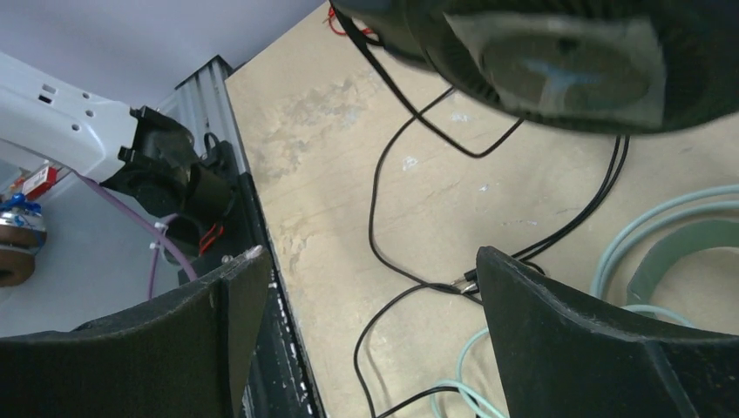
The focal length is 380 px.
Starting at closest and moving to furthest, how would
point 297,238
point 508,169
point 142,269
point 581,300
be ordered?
point 581,300 → point 508,169 → point 297,238 → point 142,269

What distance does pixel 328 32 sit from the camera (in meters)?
0.539

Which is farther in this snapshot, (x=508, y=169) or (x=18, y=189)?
(x=18, y=189)

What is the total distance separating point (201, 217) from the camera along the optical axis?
443 mm

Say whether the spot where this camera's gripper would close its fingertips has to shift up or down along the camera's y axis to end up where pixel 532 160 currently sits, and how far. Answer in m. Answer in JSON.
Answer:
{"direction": "up", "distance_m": 0.065}

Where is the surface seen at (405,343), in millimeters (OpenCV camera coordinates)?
(25, 112, 330)

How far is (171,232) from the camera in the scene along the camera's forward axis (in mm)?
476

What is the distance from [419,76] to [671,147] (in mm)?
255

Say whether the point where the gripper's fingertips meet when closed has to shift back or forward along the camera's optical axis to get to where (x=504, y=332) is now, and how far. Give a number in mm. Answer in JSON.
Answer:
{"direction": "back", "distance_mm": 31}

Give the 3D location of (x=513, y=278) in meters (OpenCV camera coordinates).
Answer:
(0.040, 0.018, 0.110)

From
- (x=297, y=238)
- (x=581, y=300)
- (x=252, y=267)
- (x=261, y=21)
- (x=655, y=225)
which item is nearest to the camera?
(x=581, y=300)

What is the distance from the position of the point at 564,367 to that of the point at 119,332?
0.088m

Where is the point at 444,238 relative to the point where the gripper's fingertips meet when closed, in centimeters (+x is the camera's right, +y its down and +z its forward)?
(6.4, 0.6, 20.2)

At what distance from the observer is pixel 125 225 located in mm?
559

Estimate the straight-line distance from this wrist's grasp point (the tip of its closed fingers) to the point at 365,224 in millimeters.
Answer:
244

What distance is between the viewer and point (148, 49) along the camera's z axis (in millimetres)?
584

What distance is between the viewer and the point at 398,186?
15.45 inches

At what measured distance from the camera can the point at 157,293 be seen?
18.72 inches

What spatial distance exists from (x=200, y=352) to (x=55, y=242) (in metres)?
0.722

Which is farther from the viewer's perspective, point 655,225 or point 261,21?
point 261,21

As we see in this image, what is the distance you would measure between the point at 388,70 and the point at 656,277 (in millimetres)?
348

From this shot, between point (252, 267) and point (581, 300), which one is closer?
point (581, 300)

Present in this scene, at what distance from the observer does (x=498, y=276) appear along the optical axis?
0.125m

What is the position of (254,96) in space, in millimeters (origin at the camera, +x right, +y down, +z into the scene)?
(-179, -176, 556)

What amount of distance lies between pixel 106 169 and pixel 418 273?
29.8cm

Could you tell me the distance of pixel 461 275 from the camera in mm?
332

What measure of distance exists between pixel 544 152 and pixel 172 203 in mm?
371
